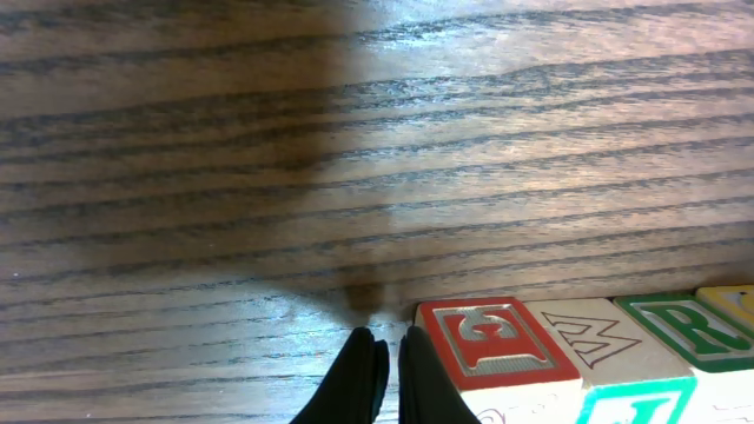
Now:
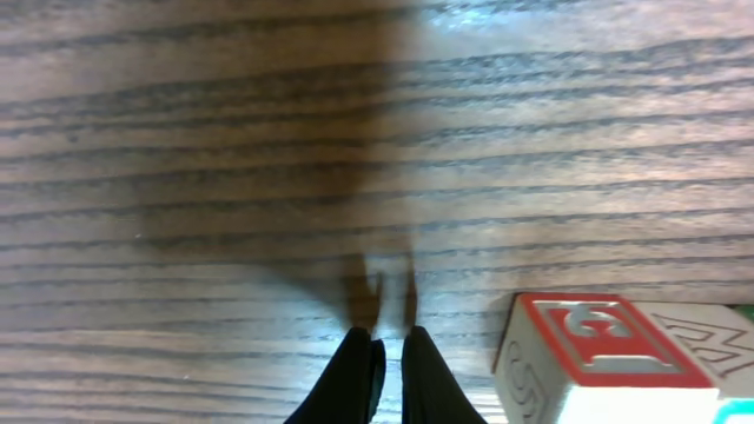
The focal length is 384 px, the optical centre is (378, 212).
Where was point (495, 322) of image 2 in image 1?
[399, 332]
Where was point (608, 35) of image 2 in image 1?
[472, 62]
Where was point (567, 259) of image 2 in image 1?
[462, 267]
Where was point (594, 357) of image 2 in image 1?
[478, 360]
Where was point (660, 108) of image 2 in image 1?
[527, 126]
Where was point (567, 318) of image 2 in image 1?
[461, 324]
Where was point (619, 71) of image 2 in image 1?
[486, 93]
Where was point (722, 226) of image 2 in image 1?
[596, 228]
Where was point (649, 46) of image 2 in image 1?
[510, 71]
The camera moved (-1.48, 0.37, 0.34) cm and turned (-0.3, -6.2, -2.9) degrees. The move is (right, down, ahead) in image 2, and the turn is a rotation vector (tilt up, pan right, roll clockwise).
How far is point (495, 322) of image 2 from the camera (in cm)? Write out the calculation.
Same point in image 1: (399, 332)
Lens distortion: small
Without the rotation = (399, 332) rotated by (0.3, 6.2, 2.9) degrees = (435, 333)
Parallax in x = 435 - 495 = -60 px
Pixels from centre = 435 - 378 = 57 px
Depth = (focal length * move right - pixels from centre * move ahead) / parallax = (384 * (-1.48) - 57 * 0.34) / (-60) = (-568.32 - 19.38) / (-60) = -587.7 / (-60) = 9.8 cm
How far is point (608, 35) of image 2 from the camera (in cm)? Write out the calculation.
Same point in image 1: (472, 62)
Lens distortion: small
Without the rotation = (472, 62) rotated by (0.3, 6.2, 2.9) degrees = (526, 61)
Parallax in x = 526 - 608 = -82 px
Pixels from centre = 526 - 378 = 148 px
Depth = (focal length * move right - pixels from centre * move ahead) / parallax = (384 * (-1.48) - 148 * 0.34) / (-82) = (-568.32 - 50.32) / (-82) = -618.64 / (-82) = 7.5 cm
